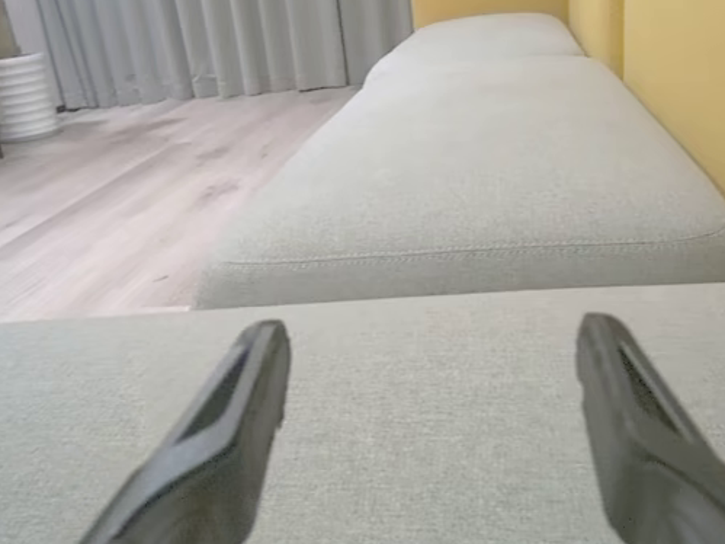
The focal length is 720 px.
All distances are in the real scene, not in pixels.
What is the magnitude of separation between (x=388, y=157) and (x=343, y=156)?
0.233 feet

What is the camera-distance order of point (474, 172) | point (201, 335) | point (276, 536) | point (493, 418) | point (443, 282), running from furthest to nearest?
point (474, 172)
point (443, 282)
point (201, 335)
point (493, 418)
point (276, 536)

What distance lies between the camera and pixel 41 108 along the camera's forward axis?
346.9 cm

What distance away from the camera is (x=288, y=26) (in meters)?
3.867

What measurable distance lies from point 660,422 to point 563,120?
92.6cm

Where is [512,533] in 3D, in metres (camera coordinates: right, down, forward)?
(0.057, 0.100, 0.268)

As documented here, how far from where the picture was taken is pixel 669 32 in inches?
42.49

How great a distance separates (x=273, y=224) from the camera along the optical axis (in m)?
0.760

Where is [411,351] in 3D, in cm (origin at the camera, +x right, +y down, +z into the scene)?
(2.8, 4.5, 40.9)

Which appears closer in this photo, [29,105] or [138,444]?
[138,444]

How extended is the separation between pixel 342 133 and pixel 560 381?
777 mm

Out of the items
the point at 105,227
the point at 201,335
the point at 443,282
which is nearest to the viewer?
the point at 201,335

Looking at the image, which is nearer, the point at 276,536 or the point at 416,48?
the point at 276,536

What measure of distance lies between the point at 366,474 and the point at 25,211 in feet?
7.406

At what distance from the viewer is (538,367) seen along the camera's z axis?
37.3 centimetres

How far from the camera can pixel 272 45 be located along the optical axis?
12.860 ft

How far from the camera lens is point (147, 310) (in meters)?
1.490

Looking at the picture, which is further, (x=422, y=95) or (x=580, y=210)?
(x=422, y=95)

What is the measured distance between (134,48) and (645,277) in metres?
3.924

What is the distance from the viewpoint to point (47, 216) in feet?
7.334

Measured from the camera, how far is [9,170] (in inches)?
114.80

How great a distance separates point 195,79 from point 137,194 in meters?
1.926

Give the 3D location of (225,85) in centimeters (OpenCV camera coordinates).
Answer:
(-74.7, -102.9, 404.7)
